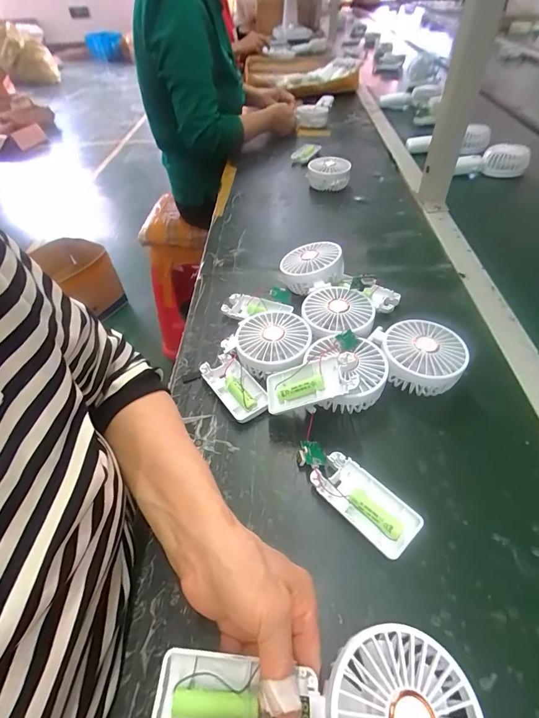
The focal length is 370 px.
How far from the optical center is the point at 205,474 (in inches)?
10.67

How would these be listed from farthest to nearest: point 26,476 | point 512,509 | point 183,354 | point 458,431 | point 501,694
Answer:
point 183,354 > point 458,431 > point 512,509 > point 501,694 > point 26,476

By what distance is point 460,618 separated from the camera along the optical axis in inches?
10.50

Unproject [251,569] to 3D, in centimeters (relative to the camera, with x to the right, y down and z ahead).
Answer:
(-1.0, 12.5, 21.7)

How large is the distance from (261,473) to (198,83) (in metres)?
0.874

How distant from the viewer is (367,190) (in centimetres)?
77.7

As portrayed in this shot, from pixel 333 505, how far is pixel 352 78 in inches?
53.11

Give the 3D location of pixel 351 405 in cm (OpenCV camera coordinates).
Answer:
(8.5, 4.9, 38.3)

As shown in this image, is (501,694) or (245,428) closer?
(501,694)

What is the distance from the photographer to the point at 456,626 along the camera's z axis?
0.864 feet

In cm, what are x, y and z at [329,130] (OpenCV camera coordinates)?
(17.1, -64.7, 104.2)

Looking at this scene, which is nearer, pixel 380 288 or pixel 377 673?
pixel 377 673

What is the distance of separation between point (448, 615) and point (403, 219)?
0.618 meters

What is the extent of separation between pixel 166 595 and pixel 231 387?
0.200 metres

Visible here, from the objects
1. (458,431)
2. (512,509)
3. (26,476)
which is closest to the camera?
(26,476)

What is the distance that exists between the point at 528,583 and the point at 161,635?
281mm

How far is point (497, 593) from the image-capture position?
0.278 metres

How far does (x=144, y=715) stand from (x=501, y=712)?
0.233 metres

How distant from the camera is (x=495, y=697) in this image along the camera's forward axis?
0.791 feet

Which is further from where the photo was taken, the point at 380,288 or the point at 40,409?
the point at 380,288

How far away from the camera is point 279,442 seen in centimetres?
37.7

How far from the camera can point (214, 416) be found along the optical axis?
40.2 centimetres

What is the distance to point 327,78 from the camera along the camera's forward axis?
128.2 cm
